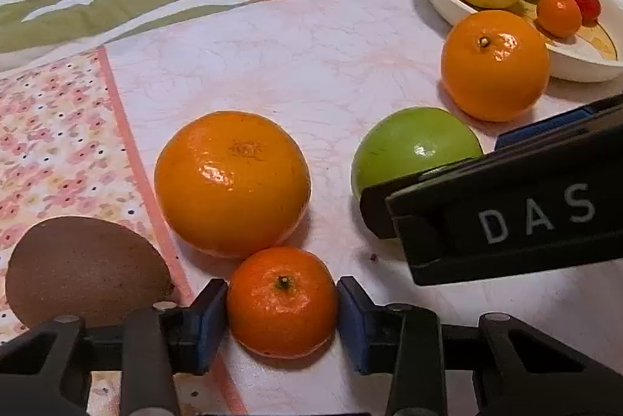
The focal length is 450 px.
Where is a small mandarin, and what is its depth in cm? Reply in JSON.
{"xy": [283, 301], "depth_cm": 13.2}
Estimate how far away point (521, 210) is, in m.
0.074
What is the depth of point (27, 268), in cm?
13.7
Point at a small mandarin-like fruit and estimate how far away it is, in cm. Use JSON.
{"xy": [558, 12], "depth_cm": 26.8}
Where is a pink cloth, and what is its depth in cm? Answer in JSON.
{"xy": [304, 60], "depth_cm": 26.3}
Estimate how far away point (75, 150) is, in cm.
21.7
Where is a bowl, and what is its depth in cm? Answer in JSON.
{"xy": [599, 63], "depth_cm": 21.7}
